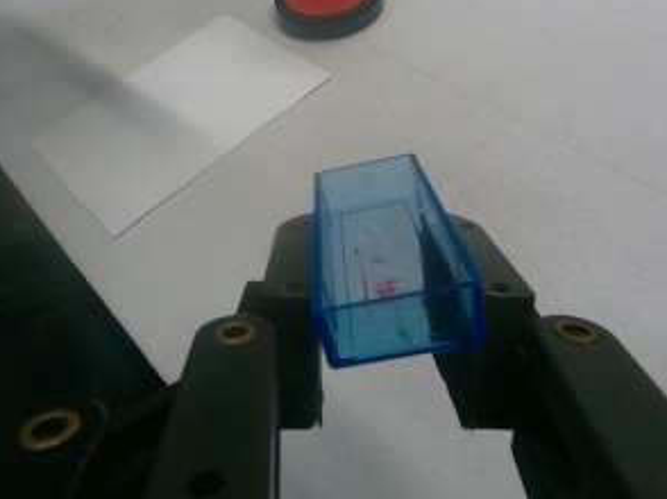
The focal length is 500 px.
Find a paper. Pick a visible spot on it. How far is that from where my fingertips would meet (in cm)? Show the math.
Where the fingertips would meet: pixel (369, 254), depth ~ 11.2 cm
Paper: pixel (148, 134), depth ~ 27.4 cm
Ahead = object depth - fingertip depth = 27.4 - 11.2 = 16.2 cm
Right of the fingertips ~ -11.0 cm
Down from the fingertips ~ -5.7 cm
Straight-line distance = sqrt(ahead**2 + right**2 + down**2) = sqrt(16.2**2 + (-11.0)**2 + (-5.7)**2) = 20.4 cm
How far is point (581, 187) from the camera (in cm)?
21.7
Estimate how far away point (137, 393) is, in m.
0.208
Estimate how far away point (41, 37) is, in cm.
34.7
